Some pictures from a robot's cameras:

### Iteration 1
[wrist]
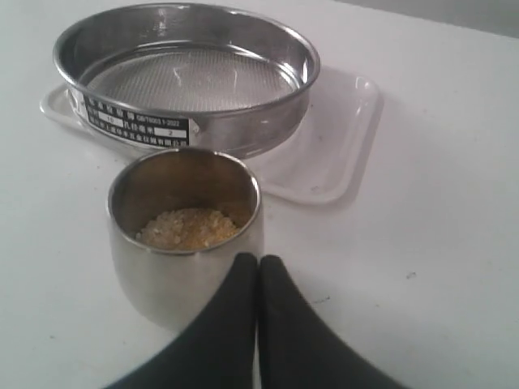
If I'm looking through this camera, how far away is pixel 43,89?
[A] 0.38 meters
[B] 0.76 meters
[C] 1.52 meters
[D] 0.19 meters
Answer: A
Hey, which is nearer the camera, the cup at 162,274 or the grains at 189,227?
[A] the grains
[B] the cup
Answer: B
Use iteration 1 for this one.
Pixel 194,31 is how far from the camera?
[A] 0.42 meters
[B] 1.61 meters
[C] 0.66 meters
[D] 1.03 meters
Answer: A

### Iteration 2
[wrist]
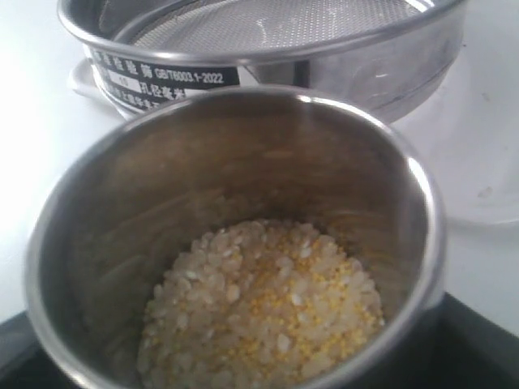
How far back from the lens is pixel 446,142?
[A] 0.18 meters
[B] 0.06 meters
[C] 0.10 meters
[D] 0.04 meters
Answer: A
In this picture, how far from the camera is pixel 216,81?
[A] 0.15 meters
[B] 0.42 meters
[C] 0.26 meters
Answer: A
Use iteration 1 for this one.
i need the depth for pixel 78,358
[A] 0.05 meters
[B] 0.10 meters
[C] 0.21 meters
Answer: C
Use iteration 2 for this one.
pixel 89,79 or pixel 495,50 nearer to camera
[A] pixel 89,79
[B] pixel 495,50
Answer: B
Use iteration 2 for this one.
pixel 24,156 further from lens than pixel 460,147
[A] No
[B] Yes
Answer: B
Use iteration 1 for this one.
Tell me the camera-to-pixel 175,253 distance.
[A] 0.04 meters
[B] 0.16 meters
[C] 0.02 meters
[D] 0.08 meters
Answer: B
